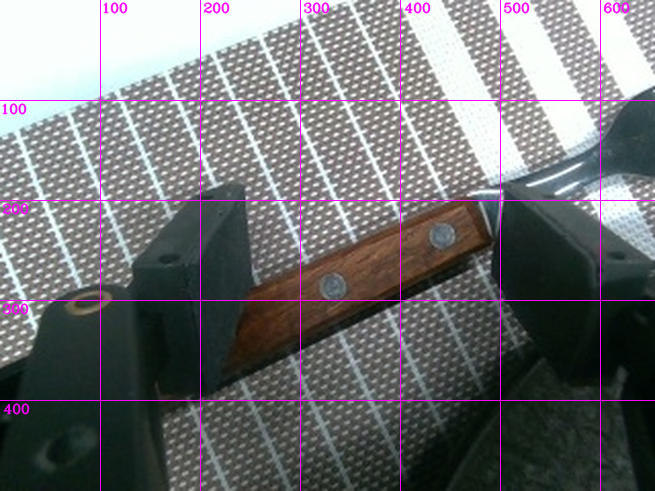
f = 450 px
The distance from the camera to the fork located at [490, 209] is thirteen centimetres.
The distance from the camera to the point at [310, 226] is fourteen centimetres.
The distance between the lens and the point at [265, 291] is twelve centimetres.
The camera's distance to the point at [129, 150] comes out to fourteen centimetres.
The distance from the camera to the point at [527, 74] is fifteen centimetres.
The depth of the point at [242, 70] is fifteen centimetres.
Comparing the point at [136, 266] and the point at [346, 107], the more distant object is the point at [346, 107].
